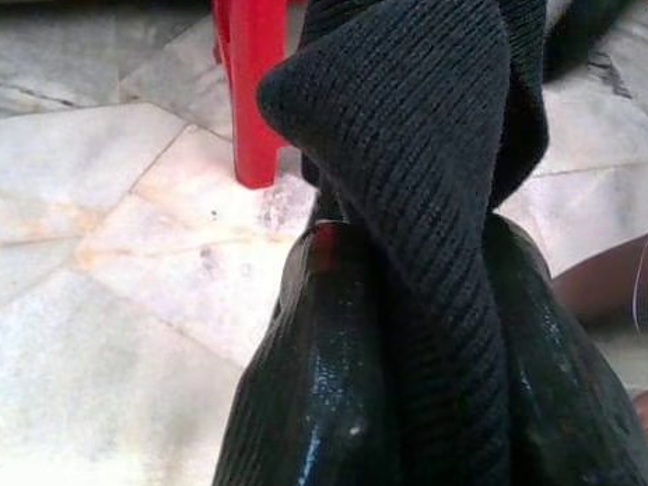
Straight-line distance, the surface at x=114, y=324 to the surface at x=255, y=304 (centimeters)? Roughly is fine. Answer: About 19 cm
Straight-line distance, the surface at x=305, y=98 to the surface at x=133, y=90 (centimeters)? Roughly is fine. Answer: About 97 cm
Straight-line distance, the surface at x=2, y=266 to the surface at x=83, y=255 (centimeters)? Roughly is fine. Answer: About 10 cm
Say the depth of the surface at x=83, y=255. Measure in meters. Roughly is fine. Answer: About 0.83 m
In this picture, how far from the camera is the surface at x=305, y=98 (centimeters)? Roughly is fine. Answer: About 7 cm
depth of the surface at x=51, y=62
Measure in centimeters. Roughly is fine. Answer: About 96 cm
